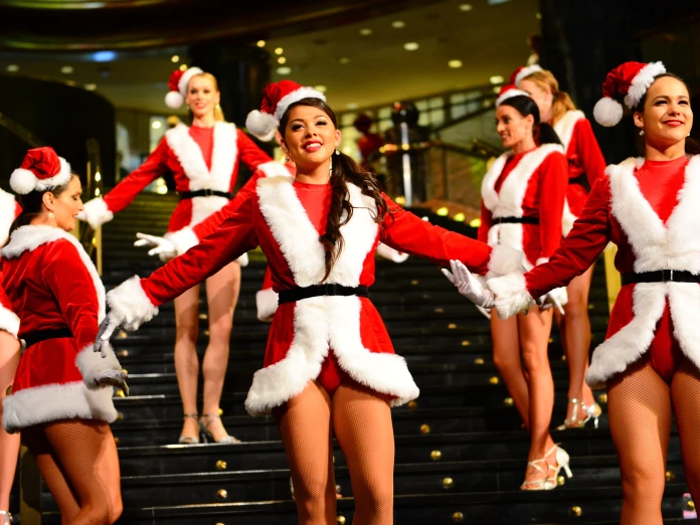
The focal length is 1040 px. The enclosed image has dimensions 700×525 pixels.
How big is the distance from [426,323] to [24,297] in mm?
4202

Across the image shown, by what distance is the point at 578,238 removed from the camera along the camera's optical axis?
12.9 feet

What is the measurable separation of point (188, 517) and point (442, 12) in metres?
13.4

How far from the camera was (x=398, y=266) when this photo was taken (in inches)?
379

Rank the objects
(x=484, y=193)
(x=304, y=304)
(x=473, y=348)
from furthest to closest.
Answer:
(x=473, y=348) > (x=484, y=193) > (x=304, y=304)

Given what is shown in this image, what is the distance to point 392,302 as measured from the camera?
8.29 m

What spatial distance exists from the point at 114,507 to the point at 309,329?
1.17 meters

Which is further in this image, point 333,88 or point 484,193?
point 333,88

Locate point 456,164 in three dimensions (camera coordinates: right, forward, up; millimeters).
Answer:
(1385, 13625, 1280)

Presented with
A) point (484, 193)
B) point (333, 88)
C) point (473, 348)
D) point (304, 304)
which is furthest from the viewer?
point (333, 88)

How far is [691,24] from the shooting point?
12196 mm

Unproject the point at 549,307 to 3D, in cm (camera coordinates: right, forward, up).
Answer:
(97, 510, -22)

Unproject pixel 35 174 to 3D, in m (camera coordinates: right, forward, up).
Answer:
(-1.31, 4.35, 0.37)

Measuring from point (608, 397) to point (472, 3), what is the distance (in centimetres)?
1384

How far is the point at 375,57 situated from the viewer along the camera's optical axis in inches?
796

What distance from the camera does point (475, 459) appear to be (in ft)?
19.5

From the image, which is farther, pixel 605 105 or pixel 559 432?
pixel 559 432

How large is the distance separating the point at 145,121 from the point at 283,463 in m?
20.1

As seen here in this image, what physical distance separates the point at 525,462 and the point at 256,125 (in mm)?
2630

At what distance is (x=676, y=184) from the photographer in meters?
3.77

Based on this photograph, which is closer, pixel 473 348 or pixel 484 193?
pixel 484 193

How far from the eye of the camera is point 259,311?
5.92 m

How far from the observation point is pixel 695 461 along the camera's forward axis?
3542 mm
